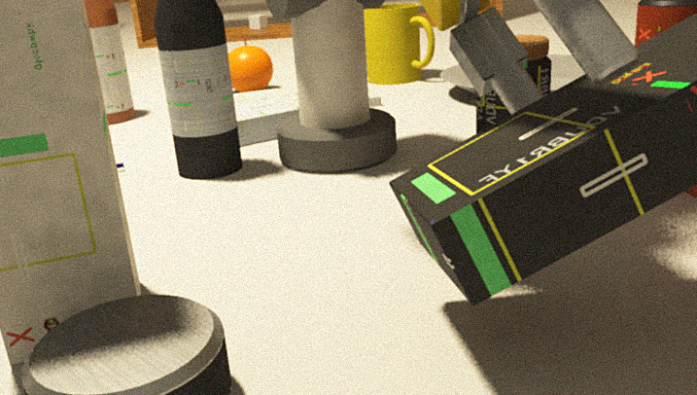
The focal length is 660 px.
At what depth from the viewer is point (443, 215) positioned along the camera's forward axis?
0.872 feet

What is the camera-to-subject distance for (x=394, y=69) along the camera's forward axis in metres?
0.919

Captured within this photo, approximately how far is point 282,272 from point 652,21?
495mm

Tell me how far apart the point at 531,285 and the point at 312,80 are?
11.27 inches

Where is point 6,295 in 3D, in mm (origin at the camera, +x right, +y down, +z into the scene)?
(-168, 48, 320)

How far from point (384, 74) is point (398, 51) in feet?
0.122

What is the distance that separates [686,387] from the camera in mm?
286

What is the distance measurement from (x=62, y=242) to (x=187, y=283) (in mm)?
98

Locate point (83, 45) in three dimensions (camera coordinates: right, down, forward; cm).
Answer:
(-12.0, -6.9, 29.6)

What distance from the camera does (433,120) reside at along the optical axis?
2.399 feet

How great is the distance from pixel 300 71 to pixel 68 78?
0.996 ft

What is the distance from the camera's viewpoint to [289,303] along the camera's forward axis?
375mm

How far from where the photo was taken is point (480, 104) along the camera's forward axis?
592 millimetres

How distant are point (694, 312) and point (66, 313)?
1.040 ft

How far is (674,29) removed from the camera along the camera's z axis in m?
0.346

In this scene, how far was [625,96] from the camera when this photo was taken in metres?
0.288

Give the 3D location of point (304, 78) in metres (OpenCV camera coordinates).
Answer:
(-0.039, -0.105, 0.584)

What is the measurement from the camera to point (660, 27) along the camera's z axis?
67.6 centimetres
